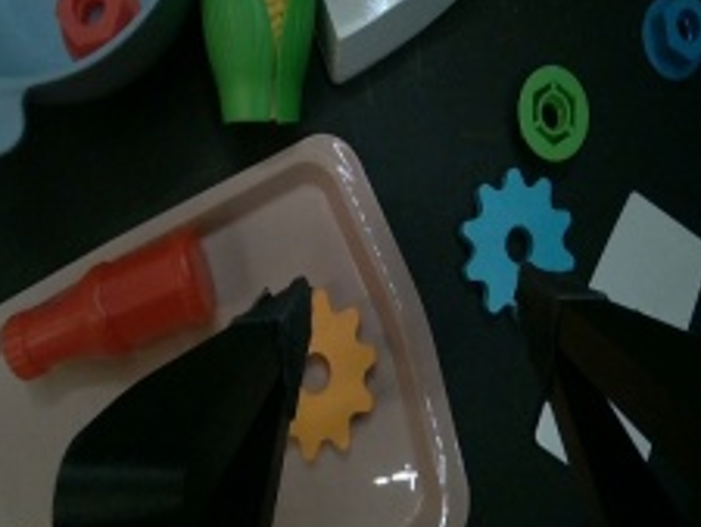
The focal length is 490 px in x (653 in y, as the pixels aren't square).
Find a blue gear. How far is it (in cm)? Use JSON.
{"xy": [515, 204], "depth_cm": 22.7}
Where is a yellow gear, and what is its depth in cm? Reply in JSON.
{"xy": [322, 416], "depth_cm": 20.7}
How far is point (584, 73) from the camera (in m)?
0.24
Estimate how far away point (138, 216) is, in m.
0.21
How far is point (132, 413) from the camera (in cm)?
7.9
